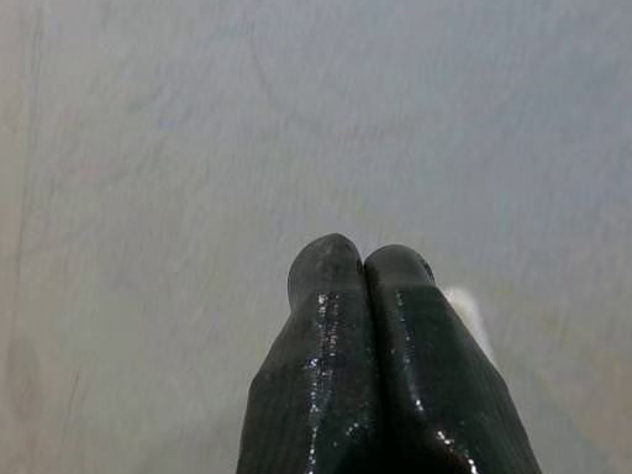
1. Determine whether the spot at pixel x=262, y=63 or the spot at pixel x=148, y=19 is closer to the camera.
spot at pixel x=262, y=63
2. Range to the spot at pixel x=563, y=280? (in cm)
12.6
3. If I'm looking through this camera, how far away is the spot at pixel x=447, y=79? (in cm)
15.0
4. Which sits closer to the camera, the spot at pixel x=309, y=36 or the spot at pixel x=579, y=68, in this frame?
spot at pixel x=579, y=68
5. The spot at pixel x=563, y=280 from the spot at pixel x=148, y=19, distance? (in cm)
22.3
